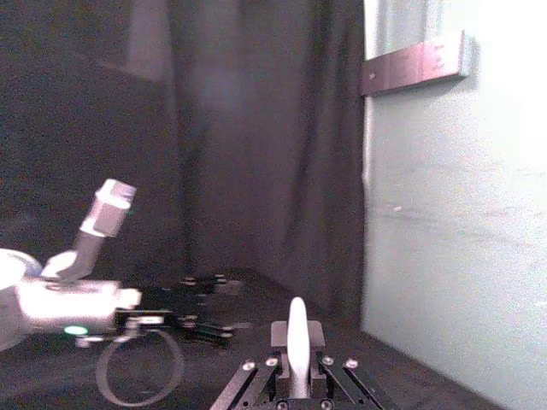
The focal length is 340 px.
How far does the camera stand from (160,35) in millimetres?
738

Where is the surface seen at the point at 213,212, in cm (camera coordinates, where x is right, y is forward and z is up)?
(-15.2, 86.0, -1.6)

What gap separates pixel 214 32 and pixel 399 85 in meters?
0.45

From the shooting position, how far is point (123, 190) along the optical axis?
32.6 cm

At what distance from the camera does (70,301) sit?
0.35 m

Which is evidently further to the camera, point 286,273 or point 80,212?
point 286,273

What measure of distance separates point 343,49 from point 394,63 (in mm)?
150

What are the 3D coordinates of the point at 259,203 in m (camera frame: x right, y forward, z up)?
(-0.036, 0.896, 0.006)

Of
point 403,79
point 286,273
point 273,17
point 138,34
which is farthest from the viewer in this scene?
point 286,273

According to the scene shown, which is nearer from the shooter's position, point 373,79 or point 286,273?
point 373,79

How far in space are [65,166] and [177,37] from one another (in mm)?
375

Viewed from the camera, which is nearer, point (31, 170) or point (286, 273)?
point (31, 170)

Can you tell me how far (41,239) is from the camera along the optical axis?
0.72 m

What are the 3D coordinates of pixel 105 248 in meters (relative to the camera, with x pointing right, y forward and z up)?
(-0.383, 0.767, -0.097)

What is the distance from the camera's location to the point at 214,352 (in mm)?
506

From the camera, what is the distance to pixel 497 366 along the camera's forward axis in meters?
0.67

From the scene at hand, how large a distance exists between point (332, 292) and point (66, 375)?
66.4 cm

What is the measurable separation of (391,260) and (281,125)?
1.486 ft

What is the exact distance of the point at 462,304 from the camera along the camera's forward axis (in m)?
0.72

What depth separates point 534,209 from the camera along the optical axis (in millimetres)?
606

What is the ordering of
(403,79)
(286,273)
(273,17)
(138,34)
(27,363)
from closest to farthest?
(27,363) → (138,34) → (403,79) → (273,17) → (286,273)

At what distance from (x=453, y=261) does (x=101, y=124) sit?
82.3cm

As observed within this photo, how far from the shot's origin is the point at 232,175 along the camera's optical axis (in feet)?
2.83
